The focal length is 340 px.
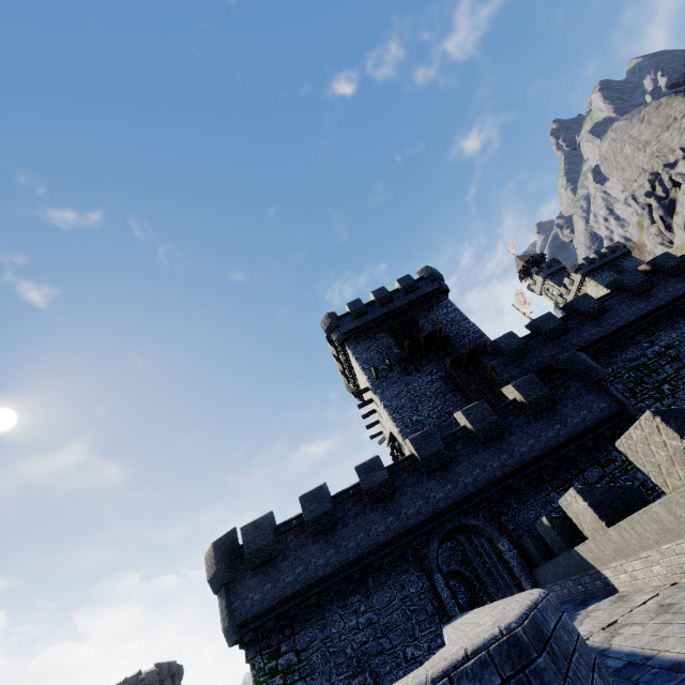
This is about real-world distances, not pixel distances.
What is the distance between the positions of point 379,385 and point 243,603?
1528 centimetres

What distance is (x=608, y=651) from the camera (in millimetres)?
4676

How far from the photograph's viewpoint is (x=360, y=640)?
1341 centimetres

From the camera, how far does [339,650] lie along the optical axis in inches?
526

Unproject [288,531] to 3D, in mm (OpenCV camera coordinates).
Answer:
(-2524, 8821, 15992)

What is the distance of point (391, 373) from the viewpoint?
26156mm

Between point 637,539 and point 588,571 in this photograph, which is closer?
point 637,539

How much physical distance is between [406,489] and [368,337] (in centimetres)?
1469

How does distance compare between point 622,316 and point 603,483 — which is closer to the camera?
point 603,483

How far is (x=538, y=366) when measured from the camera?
70.1ft

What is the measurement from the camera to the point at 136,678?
1831 inches

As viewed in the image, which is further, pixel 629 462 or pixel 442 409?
pixel 442 409

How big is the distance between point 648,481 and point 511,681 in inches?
723

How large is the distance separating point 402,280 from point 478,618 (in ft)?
94.1

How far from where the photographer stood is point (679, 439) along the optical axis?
493cm

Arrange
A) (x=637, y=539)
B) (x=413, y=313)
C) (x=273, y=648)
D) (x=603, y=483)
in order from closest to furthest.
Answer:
(x=637, y=539), (x=273, y=648), (x=603, y=483), (x=413, y=313)

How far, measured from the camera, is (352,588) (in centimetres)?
1451

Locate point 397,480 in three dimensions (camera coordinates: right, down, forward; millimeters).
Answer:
(2630, 6563, 16344)

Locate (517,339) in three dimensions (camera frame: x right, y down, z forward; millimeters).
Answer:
(11384, -174, 22281)

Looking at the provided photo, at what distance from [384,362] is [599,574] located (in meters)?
19.3

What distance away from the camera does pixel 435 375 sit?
82.7 feet

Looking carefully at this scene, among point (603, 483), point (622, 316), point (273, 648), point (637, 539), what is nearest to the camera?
point (637, 539)

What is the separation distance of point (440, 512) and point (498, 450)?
13.2 ft
